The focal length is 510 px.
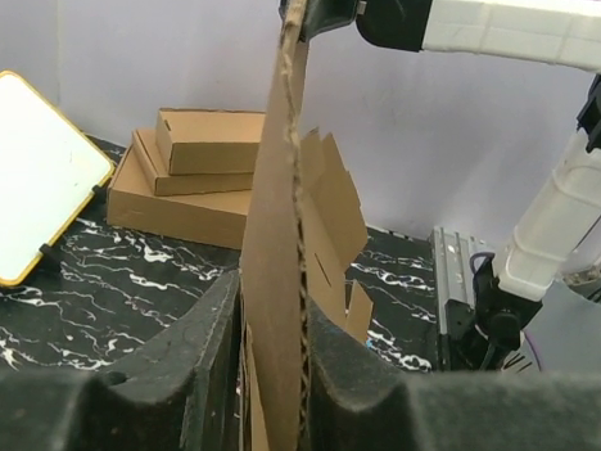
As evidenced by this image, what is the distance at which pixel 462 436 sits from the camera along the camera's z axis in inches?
1.26

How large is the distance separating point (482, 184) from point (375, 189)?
17.9cm

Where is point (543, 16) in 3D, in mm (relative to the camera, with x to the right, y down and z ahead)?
(208, -179, 442)

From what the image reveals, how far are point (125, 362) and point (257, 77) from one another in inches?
31.31

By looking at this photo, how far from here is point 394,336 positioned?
70.5 centimetres

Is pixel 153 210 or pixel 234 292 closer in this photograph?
pixel 234 292

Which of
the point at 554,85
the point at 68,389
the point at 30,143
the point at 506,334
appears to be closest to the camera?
the point at 68,389

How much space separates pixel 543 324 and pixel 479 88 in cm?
38.2

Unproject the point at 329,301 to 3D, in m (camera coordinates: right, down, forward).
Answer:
(0.030, 0.081, 0.541)

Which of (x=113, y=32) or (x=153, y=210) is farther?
(x=113, y=32)

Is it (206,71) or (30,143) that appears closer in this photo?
(30,143)

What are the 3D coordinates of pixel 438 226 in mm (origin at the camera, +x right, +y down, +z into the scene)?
(251, 2, 941)

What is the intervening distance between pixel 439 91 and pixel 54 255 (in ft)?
1.994

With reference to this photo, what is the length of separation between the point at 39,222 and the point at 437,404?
68.4 cm

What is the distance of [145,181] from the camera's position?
0.720m

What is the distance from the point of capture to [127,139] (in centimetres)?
95.0

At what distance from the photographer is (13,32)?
2.434 ft

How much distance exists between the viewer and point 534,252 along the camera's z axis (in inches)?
22.46

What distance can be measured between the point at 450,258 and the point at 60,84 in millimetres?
777

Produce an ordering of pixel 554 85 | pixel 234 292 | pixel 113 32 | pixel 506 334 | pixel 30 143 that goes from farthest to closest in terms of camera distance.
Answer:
pixel 113 32
pixel 554 85
pixel 30 143
pixel 506 334
pixel 234 292

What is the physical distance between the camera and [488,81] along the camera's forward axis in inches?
30.61

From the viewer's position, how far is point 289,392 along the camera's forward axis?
89 millimetres

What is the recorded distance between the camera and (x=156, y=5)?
795mm
